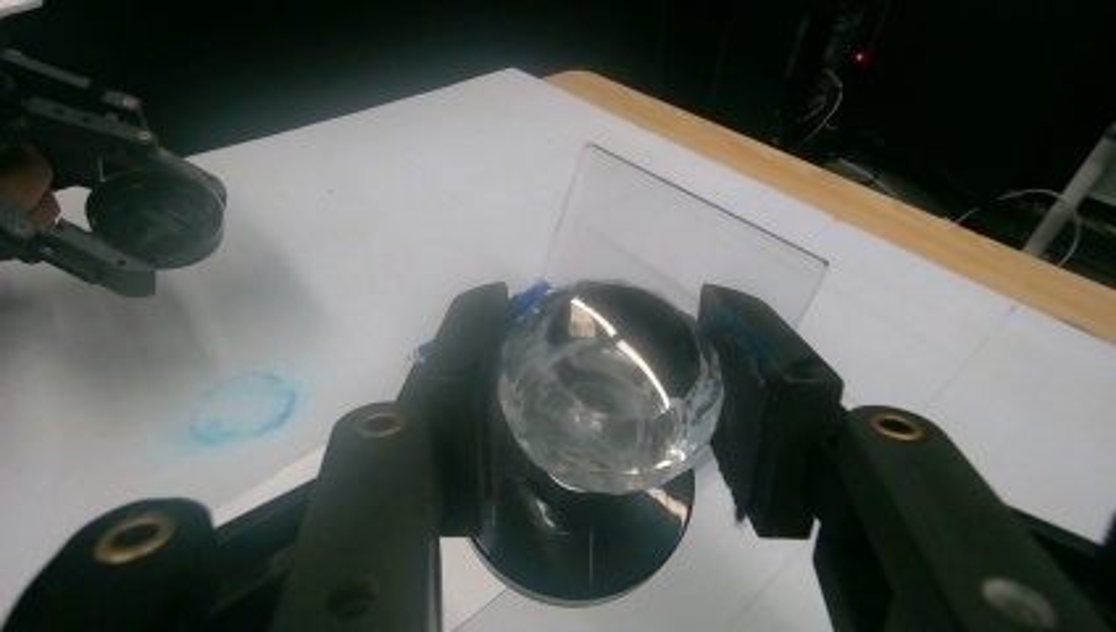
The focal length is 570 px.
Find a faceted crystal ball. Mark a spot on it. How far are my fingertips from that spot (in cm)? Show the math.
Where the fingertips would meet: pixel (601, 360), depth ≈ 11.2 cm
Faceted crystal ball: pixel (609, 372), depth ≈ 8.9 cm
Forward = object depth − fingertip depth = 8.9 − 11.2 = -2.3 cm
Right of the fingertips ≈ -0.1 cm
Down from the fingertips ≈ 0.0 cm
Total distance = √(forward² + right² + down²) = √((-2.3)² + (-0.1)² + 0.0²) = 2.3 cm
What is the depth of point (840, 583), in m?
0.070
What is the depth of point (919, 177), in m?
1.699
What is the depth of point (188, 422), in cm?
27.4
